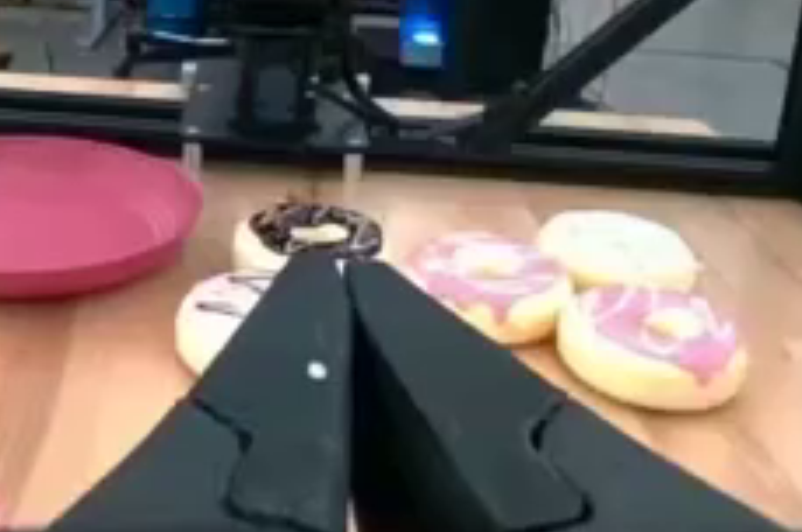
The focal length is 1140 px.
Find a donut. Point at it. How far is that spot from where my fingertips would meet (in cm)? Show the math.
Where the fingertips would meet: pixel (346, 322), depth ≈ 11.0 cm
Donut: pixel (646, 341), depth ≈ 49.3 cm
Ahead = object depth - fingertip depth = 49.3 - 11.0 = 38.3 cm
Right of the fingertips ≈ 16.7 cm
Down from the fingertips ≈ 7.6 cm
Total distance = √(ahead² + right² + down²) = √(38.3² + 16.7² + 7.6²) = 42.5 cm
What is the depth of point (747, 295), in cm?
60.5
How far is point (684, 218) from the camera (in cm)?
70.9
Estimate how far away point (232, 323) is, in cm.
48.6
